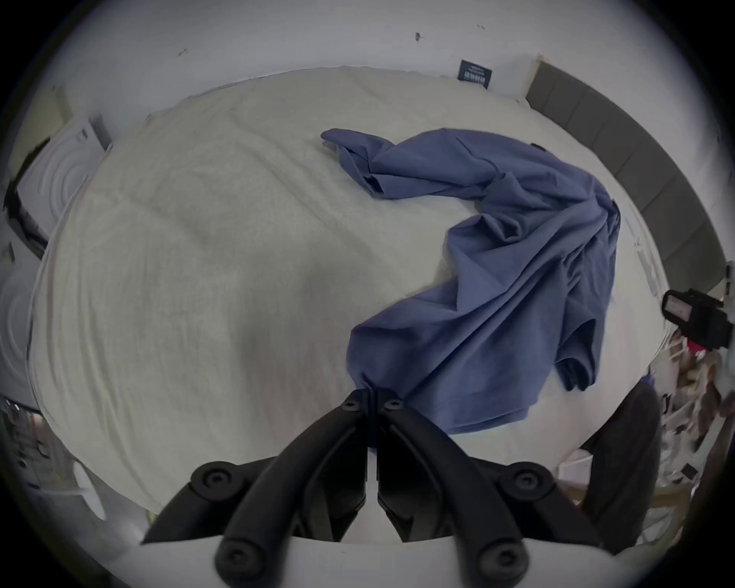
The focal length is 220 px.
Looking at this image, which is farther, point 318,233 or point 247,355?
point 318,233

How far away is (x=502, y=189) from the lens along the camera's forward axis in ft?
0.60

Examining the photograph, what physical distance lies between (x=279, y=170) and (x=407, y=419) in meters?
0.24

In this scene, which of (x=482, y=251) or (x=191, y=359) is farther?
(x=482, y=251)

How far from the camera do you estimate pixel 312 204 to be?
0.18m

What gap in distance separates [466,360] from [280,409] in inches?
4.94

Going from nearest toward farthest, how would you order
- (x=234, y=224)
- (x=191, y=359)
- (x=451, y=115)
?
(x=191, y=359) → (x=234, y=224) → (x=451, y=115)

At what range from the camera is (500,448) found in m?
0.12

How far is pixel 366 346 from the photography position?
13.4cm

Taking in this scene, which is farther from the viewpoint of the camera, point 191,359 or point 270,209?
point 270,209

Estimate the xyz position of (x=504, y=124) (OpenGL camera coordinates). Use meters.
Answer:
(0.427, 0.534, -0.450)

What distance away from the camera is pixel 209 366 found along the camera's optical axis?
118mm

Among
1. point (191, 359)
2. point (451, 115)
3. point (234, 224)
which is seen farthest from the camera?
point (451, 115)

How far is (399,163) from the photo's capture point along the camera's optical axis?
18.0 cm

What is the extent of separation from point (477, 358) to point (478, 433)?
2.34 inches

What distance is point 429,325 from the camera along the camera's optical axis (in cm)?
13.7

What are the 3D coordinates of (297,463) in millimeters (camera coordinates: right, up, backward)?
(-21, -50, -50)

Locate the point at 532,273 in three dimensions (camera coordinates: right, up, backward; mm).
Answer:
(142, 18, -153)

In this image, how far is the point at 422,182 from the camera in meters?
0.19

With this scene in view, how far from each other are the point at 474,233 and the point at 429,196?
61mm

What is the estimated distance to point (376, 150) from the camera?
193mm

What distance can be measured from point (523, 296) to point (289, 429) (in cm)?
20.0

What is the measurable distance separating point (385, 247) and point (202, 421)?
189 millimetres
